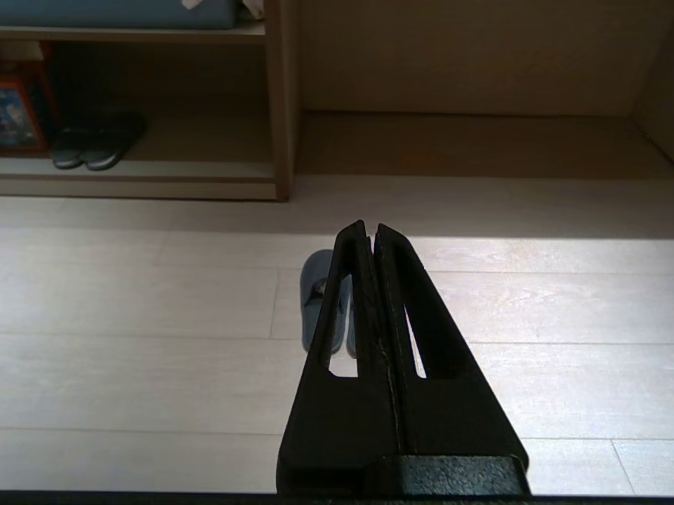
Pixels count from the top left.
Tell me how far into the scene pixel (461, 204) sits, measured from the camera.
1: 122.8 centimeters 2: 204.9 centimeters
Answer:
1
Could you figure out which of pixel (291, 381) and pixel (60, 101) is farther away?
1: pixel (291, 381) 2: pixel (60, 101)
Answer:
2
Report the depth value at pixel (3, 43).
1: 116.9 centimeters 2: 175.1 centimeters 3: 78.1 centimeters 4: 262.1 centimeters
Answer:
1
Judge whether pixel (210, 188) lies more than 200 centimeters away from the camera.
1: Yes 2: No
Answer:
2
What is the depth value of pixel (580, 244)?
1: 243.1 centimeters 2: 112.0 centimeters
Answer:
2
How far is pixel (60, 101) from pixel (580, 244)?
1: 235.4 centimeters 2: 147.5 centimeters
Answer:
2
